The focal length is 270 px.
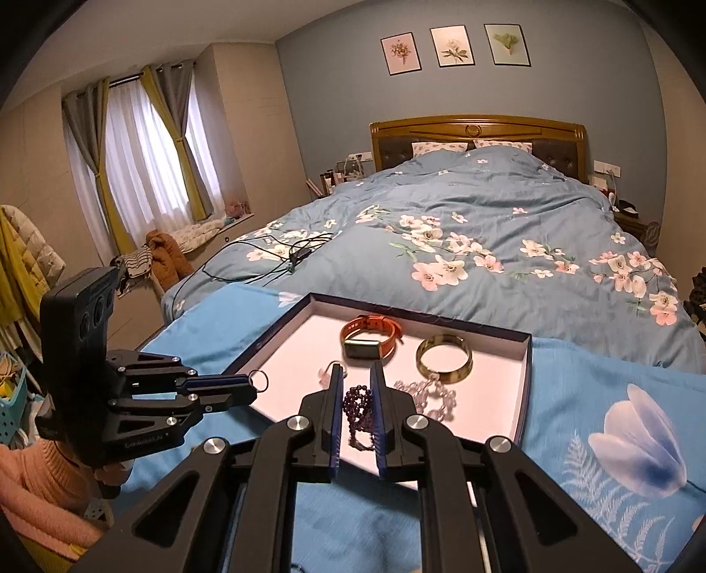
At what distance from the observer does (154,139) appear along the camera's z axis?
1.60m

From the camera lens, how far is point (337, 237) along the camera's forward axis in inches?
27.79

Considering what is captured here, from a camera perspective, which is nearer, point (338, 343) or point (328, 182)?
point (338, 343)

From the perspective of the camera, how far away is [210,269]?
87.9 cm

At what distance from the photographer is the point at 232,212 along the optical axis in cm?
238.1

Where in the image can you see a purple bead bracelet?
(360,408)

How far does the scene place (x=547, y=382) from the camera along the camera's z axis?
216mm

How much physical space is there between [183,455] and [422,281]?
50.7 cm

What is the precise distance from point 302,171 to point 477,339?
297.3 centimetres

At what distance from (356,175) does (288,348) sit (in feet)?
7.98

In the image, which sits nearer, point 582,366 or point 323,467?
point 323,467

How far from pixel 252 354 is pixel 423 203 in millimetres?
811

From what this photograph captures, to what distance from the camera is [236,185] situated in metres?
2.25

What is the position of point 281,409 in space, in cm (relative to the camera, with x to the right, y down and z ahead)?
(-7.7, 10.9, 26.4)

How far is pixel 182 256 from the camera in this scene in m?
1.76

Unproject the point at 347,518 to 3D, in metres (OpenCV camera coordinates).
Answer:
(-0.005, 0.165, 0.162)

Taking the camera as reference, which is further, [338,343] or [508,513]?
[338,343]

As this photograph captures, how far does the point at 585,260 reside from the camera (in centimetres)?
54.7
